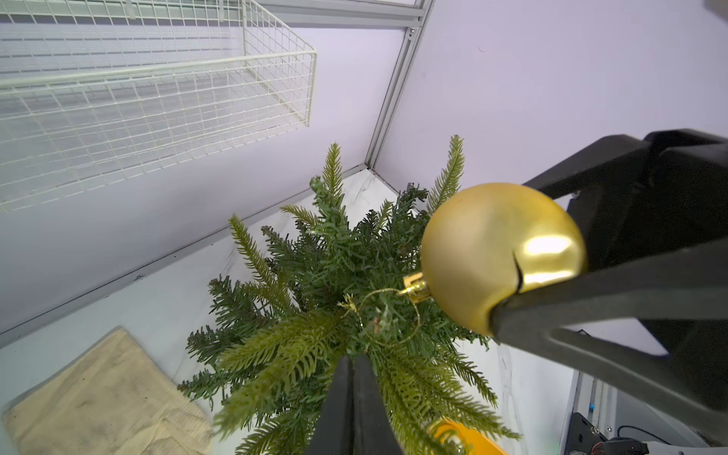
Is it the spot at pixel (508, 27) or the spot at pixel (239, 298) that's closer to the camera?
a) the spot at pixel (508, 27)
b) the spot at pixel (239, 298)

b) the spot at pixel (239, 298)

Please tell me whether the spot at pixel (264, 346) or the spot at pixel (469, 77) is farther from the camera.
a) the spot at pixel (469, 77)
b) the spot at pixel (264, 346)

a) the spot at pixel (469, 77)

The spot at pixel (412, 152) is how far from the camera?
a) 765 mm
b) 430 mm
c) 242 mm

a) 765 mm

How far is the spot at pixel (128, 403) from where the picture was taken?
a) 350 mm
b) 250 mm

a) 350 mm

Measure the spot at pixel (520, 67) to the spot at pixel (239, 298), straight line.
a) 269 mm
b) 413 mm
c) 634 mm
d) 176 mm

c) 634 mm

Does the spot at pixel (520, 67) lie beyond 900 mm of the camera?
a) Yes
b) No

b) No

Please compute the straight-line distance between the spot at pixel (128, 403) and the spot at pixel (264, 346).
a) 172 mm
b) 779 mm
c) 366 mm

c) 366 mm

how far between the spot at pixel (508, 27) and the spot at pixel (412, 152)
a) 541 mm
b) 337 mm
c) 209 mm
d) 130 mm

b) 337 mm

